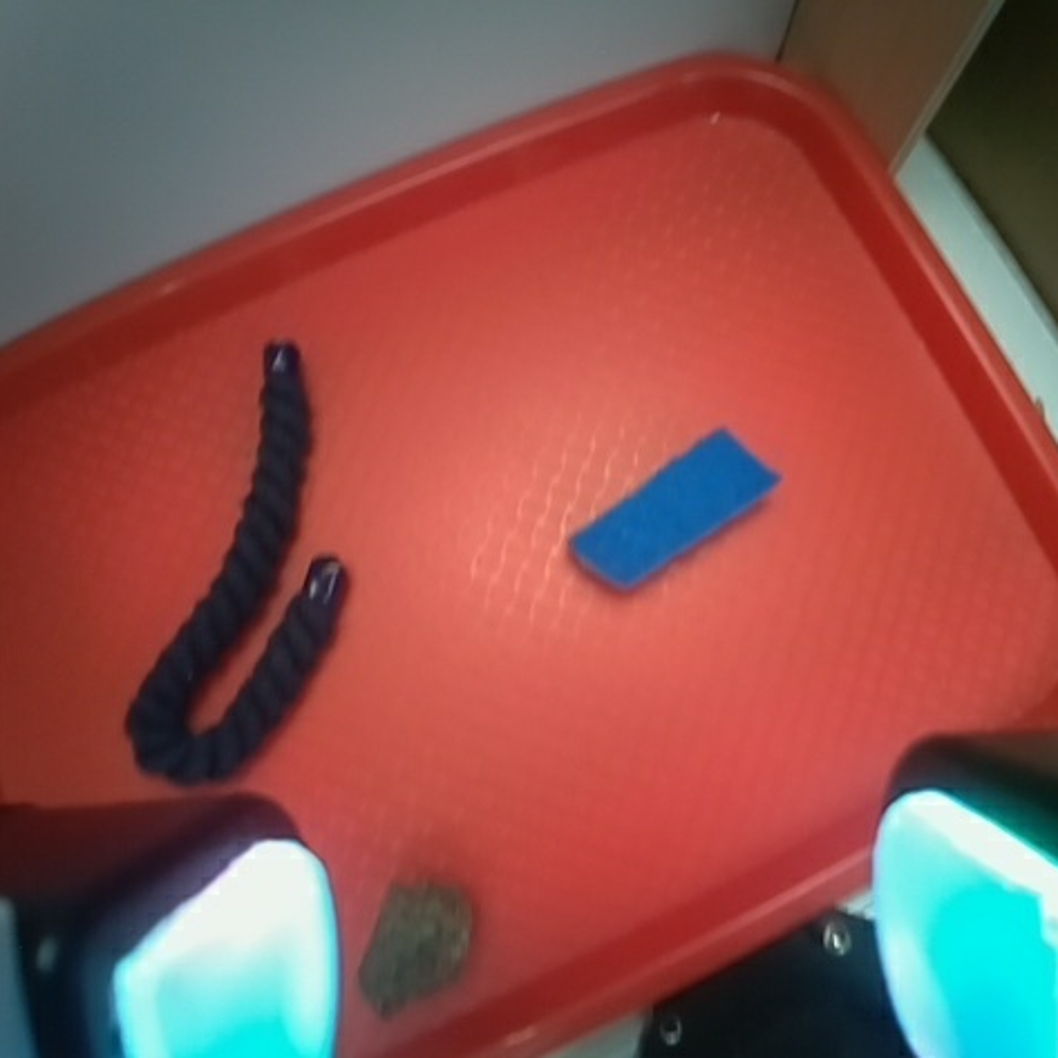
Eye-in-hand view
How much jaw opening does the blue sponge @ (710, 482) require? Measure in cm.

2.8 centimeters, roughly.

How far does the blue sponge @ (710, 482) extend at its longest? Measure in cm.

Roughly 7.1 centimeters at its longest.

